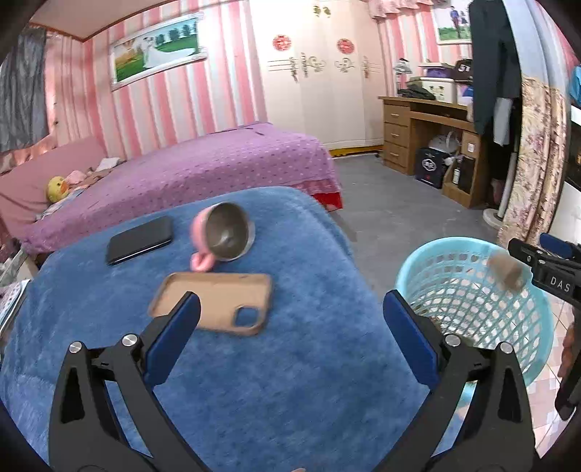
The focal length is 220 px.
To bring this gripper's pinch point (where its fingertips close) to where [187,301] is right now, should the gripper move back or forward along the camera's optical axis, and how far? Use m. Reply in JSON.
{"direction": "back", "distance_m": 0.036}

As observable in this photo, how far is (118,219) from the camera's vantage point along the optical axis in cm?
86.2

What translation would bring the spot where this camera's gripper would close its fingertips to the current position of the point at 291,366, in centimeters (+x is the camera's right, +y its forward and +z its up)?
(0.1, 3.7, -8.1)

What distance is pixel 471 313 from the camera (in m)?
0.29

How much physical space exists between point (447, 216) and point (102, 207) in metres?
2.01

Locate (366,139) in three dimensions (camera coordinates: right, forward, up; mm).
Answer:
(946, 2529, 1144)

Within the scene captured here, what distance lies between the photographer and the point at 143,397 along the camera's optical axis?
3.8 cm

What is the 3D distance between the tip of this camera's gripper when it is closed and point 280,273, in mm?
136

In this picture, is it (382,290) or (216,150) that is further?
(216,150)

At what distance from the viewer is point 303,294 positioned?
23.8cm

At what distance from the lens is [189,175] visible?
0.91 metres

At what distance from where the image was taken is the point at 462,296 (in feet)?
0.97

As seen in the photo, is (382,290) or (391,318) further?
(382,290)

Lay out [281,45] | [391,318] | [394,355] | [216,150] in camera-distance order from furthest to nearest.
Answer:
1. [281,45]
2. [216,150]
3. [394,355]
4. [391,318]

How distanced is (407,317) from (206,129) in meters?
3.00

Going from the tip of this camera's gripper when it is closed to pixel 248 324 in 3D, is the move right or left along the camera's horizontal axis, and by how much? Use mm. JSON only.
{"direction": "left", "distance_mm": 43}

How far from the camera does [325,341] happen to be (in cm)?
18.5

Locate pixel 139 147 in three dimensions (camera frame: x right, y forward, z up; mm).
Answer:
(-1985, 2319, 1096)

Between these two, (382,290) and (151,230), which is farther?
(382,290)

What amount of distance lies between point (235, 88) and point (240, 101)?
0.19 metres

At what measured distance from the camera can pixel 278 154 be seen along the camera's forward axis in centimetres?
97.6

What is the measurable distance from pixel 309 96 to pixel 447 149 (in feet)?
4.96

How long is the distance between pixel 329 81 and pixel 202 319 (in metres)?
2.62

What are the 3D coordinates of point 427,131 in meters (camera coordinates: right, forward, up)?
(1.252, 1.630, 0.912)

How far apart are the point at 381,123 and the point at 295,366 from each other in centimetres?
298.1

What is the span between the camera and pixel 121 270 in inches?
12.03

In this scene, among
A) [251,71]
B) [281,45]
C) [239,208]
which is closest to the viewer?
[239,208]
